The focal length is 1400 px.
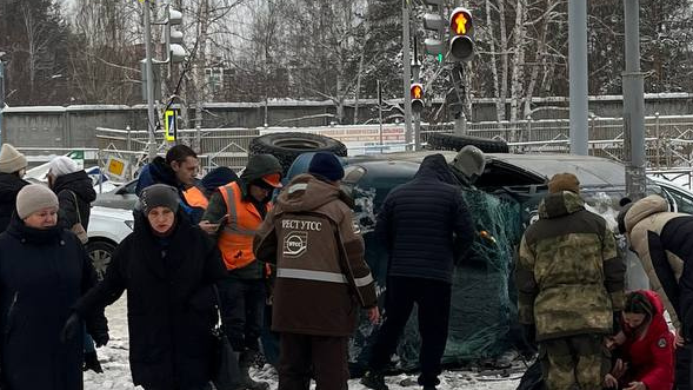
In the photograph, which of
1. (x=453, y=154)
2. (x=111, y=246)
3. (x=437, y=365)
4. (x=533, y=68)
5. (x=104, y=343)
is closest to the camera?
(x=104, y=343)

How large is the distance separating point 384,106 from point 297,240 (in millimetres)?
41520

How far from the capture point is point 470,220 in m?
10.4

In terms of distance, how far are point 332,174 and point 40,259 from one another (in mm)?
1985

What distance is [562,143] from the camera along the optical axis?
4032 cm

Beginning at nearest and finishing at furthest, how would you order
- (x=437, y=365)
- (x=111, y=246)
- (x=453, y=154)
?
(x=437, y=365), (x=453, y=154), (x=111, y=246)

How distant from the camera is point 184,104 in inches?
1818

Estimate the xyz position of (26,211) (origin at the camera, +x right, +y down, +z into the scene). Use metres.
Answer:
(-1.88, 0.10, 8.43)

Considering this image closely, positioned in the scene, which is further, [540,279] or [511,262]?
[511,262]

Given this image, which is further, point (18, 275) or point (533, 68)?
point (533, 68)

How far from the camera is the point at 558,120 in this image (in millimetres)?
42694

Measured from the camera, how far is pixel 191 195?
11.2 metres

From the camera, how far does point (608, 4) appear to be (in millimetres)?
52251

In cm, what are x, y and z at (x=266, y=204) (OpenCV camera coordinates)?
(-61, 7, 1077)

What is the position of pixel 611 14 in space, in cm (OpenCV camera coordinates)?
(1032, -703, 5434)

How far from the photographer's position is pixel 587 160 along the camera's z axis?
1308cm

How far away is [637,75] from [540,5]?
35355mm

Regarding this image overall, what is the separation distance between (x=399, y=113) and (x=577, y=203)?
44230 millimetres

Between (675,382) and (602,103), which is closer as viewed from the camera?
(675,382)

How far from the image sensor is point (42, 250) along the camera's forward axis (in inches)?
336

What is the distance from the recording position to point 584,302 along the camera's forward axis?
8511mm

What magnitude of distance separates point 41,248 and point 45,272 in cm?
17

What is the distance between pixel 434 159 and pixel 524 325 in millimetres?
2221
